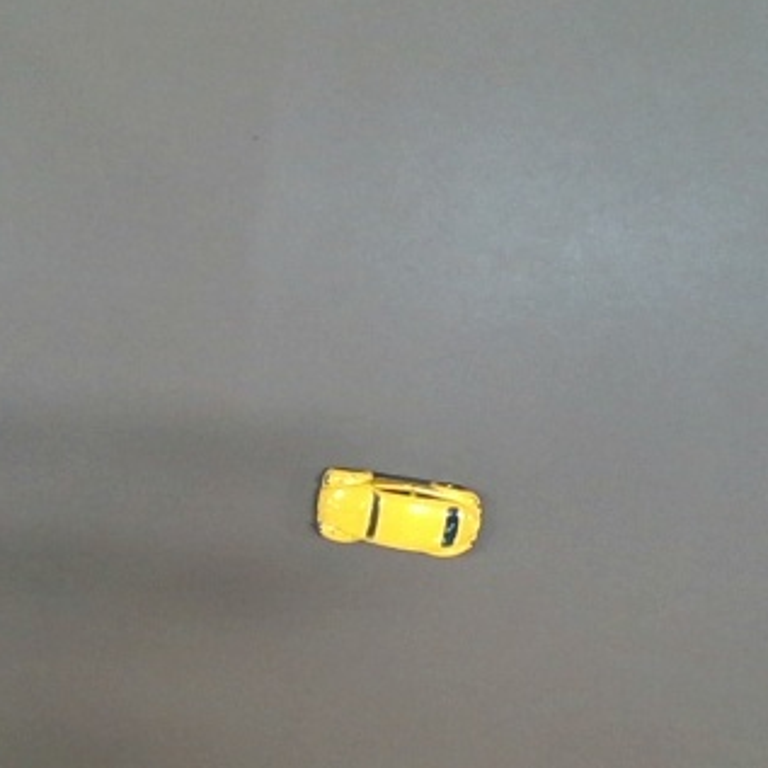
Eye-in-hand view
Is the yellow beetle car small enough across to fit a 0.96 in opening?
No.
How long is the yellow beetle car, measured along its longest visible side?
4.0 in.
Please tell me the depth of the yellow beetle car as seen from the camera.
23.0 in.
